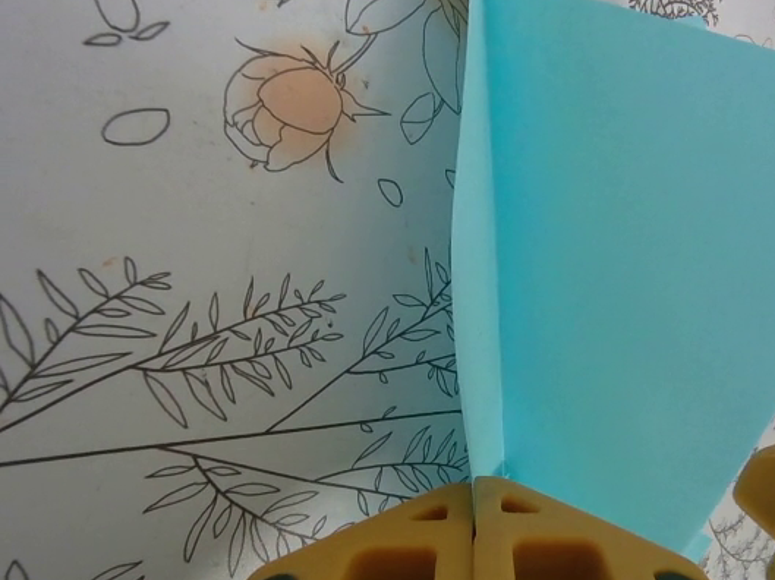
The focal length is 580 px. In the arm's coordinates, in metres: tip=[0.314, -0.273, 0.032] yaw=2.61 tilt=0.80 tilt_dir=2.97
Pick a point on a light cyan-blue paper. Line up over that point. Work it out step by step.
Light cyan-blue paper: at (681, 192)
Spot straight below the gripper: (392, 464)
Error right in the picture ≈ 0.051 m
Error up in the picture ≈ 0.050 m
Picture right, in the arm's axes = (cos(yaw), sin(yaw)) = (cos(2.61), sin(2.61)) = (-0.862, 0.507)
Picture up, in the arm's axes = (-sin(yaw), cos(yaw)) = (-0.507, -0.862)
Move = error right × picture right + error up × picture up = 0.051 × (-0.862, 0.507) + 0.050 × (-0.507, -0.862) = (-0.069, -0.017) m
Target = tip + move = (0.314, -0.273) + (-0.069, -0.017) = (0.245, -0.290) m
Distance to move = √((-0.069)² + (-0.017)²) = 0.071 m
Lined up before moving (within 0.02 m)? 0.071 ≥ 0.02, so no
